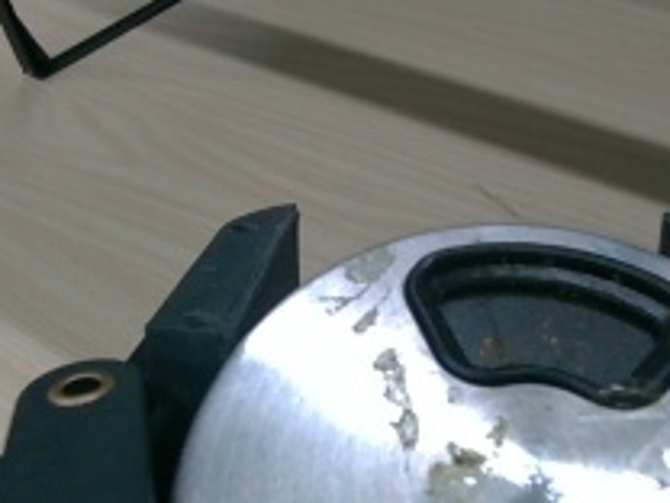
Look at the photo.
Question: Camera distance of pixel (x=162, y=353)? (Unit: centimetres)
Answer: Pixel (x=162, y=353) appears at a camera distance of 7.8 centimetres.

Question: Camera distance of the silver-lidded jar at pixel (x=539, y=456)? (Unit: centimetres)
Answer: The silver-lidded jar at pixel (x=539, y=456) appears at a camera distance of 6.1 centimetres.

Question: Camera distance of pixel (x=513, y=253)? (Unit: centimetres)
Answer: Pixel (x=513, y=253) appears at a camera distance of 8.3 centimetres.

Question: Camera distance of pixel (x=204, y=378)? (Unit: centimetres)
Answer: Pixel (x=204, y=378) appears at a camera distance of 7.7 centimetres.

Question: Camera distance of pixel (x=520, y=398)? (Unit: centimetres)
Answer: Pixel (x=520, y=398) appears at a camera distance of 6.5 centimetres.

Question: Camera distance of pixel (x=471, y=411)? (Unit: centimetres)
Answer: Pixel (x=471, y=411) appears at a camera distance of 6.5 centimetres.

